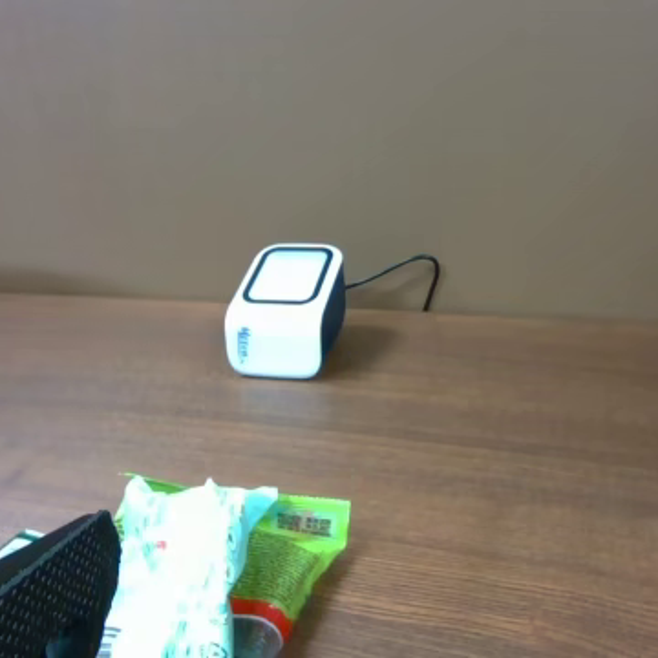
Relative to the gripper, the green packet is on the left.
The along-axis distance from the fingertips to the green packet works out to 171mm.
